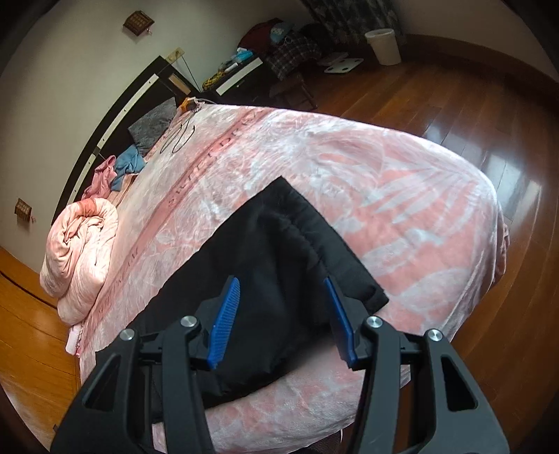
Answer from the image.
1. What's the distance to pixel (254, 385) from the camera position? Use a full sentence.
Looking through the camera, pixel (254, 385) is about 16.7cm away.
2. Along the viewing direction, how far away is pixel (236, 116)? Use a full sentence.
Measured from the camera, pixel (236, 116) is 63.7cm away.
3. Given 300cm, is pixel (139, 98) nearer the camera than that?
Yes
